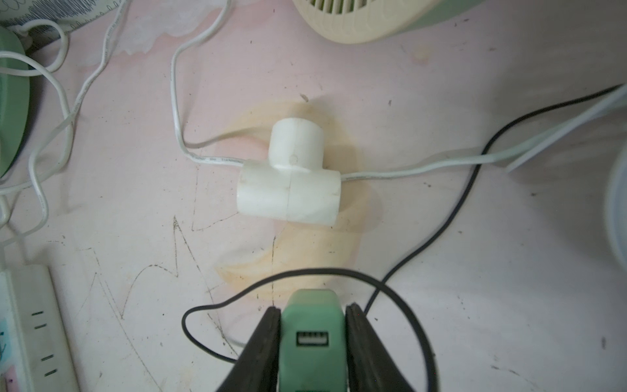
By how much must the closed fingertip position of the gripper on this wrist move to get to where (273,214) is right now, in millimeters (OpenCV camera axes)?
(-23, -38, 41)

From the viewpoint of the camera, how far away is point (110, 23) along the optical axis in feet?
0.938

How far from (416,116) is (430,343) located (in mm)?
138

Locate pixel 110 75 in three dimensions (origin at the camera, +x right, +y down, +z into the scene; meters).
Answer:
(-0.244, -0.134, 0.268)

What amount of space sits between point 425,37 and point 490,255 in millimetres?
147

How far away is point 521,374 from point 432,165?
11.9cm

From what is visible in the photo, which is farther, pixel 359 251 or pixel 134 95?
pixel 134 95

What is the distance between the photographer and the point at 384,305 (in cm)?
14.6

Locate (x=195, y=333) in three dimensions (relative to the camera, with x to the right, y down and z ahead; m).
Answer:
(-0.096, 0.109, 0.183)

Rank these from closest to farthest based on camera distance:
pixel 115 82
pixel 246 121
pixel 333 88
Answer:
pixel 333 88
pixel 246 121
pixel 115 82

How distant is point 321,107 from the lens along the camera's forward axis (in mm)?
177

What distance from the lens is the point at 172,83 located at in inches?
9.03

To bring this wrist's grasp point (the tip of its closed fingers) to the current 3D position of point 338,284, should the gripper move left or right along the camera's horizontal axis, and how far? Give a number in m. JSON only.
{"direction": "right", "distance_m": 0.020}

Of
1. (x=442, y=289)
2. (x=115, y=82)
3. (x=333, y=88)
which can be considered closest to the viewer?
(x=442, y=289)

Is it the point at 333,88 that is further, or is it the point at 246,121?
the point at 246,121

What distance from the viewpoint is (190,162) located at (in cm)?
21.0

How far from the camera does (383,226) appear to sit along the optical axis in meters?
0.153

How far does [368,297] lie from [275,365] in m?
0.088

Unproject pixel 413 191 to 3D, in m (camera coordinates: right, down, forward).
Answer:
(0.071, -0.001, 0.150)

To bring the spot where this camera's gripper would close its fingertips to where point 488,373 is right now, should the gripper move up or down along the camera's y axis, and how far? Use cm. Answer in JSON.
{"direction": "down", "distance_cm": 4.5}

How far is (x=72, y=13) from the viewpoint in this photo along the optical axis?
0.313 metres

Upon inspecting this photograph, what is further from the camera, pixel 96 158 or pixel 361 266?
pixel 96 158

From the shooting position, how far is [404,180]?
0.502ft

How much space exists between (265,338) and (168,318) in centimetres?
17.0

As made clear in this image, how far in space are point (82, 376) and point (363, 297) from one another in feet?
0.906

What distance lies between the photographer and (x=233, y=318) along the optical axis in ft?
0.574

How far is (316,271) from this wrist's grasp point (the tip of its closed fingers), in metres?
0.064
